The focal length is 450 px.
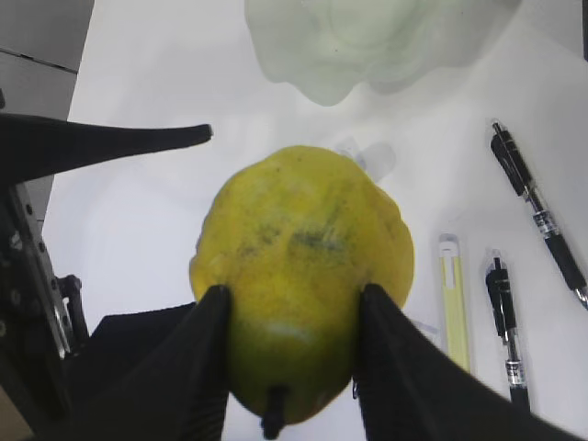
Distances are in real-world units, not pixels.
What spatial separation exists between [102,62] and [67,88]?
16.89 inches

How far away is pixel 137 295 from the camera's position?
1.941 ft

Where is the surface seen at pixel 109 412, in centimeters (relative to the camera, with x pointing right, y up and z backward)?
(-2.7, -3.1, -6.6)

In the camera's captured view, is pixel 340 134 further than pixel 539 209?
Yes

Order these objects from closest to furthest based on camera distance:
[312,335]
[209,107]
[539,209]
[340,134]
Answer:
[312,335]
[539,209]
[340,134]
[209,107]

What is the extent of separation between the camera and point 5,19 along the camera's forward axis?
87.7 cm

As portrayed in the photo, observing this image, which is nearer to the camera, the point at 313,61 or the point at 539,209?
the point at 539,209

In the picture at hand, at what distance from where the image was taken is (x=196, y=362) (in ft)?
0.266

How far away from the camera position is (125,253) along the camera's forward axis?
2.005 feet

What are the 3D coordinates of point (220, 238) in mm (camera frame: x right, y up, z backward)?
(-20, -10, -123)

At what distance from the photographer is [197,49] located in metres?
0.555

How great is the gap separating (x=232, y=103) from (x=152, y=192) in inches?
6.61

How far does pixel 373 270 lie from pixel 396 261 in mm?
15

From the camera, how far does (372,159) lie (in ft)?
1.360

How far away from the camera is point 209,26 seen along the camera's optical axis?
546mm

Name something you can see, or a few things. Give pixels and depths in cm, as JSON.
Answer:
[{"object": "pear", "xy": [302, 248], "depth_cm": 11.0}]

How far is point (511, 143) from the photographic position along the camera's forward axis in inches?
13.52

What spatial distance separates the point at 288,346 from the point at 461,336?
0.972ft
